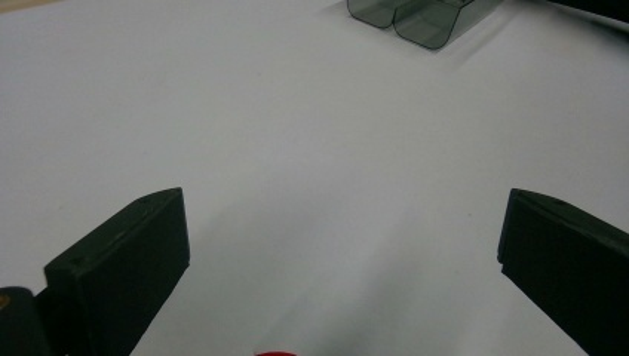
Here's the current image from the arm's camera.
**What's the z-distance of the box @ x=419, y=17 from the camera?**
371 mm

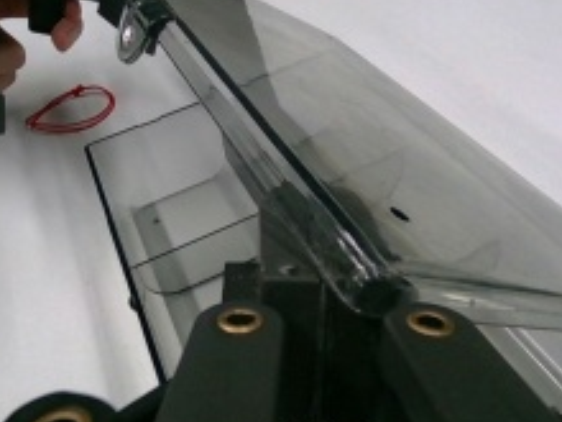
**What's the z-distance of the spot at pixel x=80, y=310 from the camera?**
232 mm

